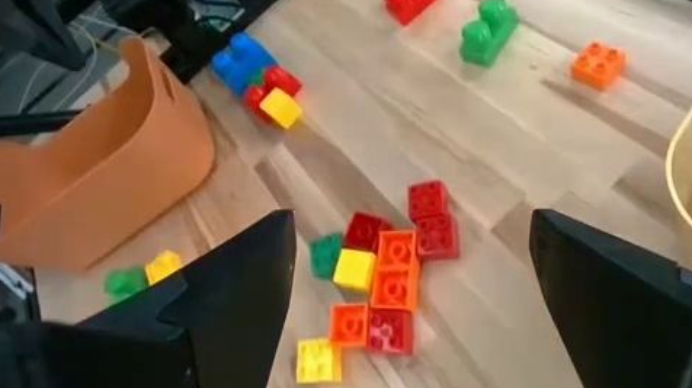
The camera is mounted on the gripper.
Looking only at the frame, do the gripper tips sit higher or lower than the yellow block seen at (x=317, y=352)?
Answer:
Higher
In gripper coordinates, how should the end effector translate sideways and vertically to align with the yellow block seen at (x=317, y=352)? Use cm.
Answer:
Left by 5.7cm, down by 23.6cm
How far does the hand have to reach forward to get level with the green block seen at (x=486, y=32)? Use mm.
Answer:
Around 370mm
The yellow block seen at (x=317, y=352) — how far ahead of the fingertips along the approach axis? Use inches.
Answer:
Around 8.0in
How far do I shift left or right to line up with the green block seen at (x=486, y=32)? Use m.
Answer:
Right by 0.097m
